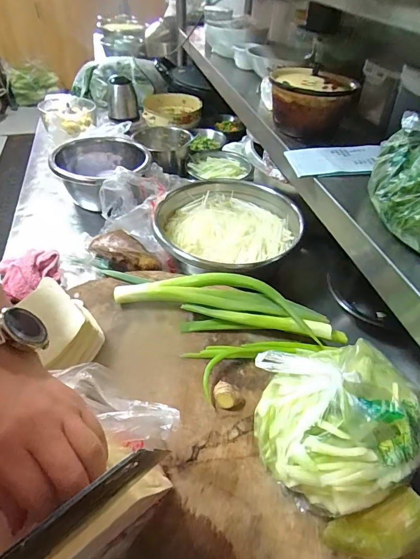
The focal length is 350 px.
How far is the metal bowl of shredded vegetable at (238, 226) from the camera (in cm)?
65.5
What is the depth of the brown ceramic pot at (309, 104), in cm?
63.3
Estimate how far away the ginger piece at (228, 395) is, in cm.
37.2
